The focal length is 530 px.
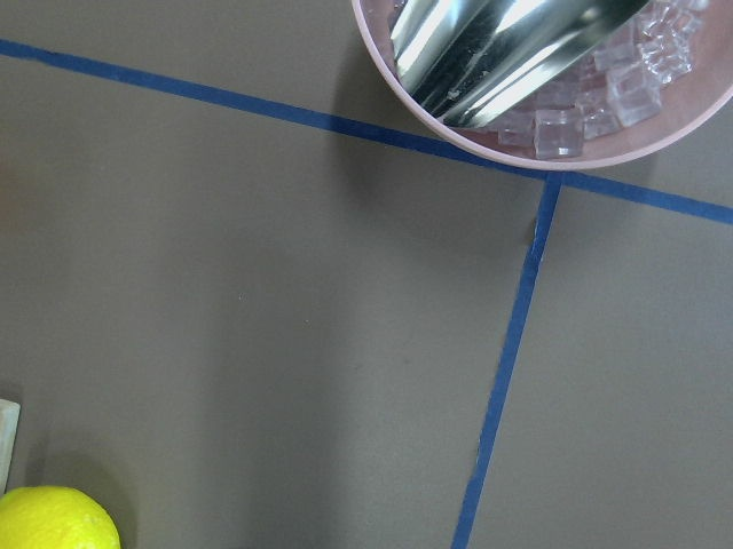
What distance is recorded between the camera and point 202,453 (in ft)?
1.171

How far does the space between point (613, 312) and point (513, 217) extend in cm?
8.9

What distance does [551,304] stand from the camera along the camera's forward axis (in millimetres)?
344

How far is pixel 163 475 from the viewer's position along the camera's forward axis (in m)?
0.359

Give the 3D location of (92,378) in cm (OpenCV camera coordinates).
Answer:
(-18.6, 7.1, 35.7)

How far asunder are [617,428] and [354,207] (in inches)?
8.88

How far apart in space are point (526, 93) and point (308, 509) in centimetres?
29.1

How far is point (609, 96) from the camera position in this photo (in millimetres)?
287

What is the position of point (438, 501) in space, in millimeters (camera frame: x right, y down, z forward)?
(47, 153, 353)

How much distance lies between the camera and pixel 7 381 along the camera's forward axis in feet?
1.176

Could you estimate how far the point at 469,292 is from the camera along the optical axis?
345mm

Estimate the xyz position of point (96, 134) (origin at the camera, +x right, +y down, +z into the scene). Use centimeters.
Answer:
(-17.8, -9.1, 34.8)

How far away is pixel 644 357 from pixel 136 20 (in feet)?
1.300

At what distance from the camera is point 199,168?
34.7cm

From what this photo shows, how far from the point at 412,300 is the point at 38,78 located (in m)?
0.287

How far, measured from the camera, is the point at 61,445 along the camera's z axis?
36.0 cm

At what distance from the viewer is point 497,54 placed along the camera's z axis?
0.908 ft

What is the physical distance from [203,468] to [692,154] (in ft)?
1.248
